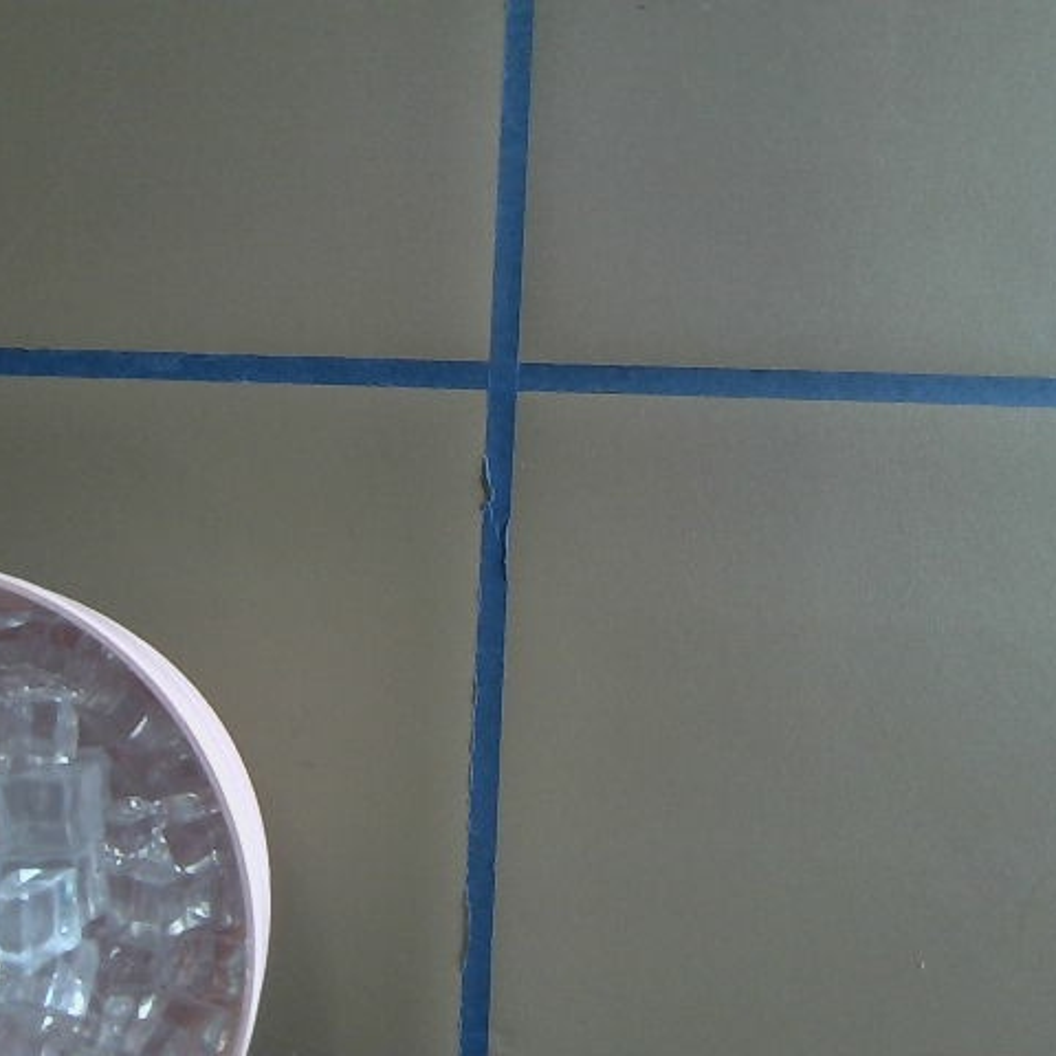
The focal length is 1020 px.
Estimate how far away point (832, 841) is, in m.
0.352
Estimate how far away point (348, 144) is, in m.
0.367
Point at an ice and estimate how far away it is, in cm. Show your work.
Location: (27, 922)
Edges: (25, 870), (25, 971)
Size in pixels = 971 − 870 = 101 px
Physical size ≈ 3.0 cm
Depth = focal length × physical size ÷ size in pixels = 1020 × 3.0 ÷ 101 = 30.3 cm
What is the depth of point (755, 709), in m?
0.354
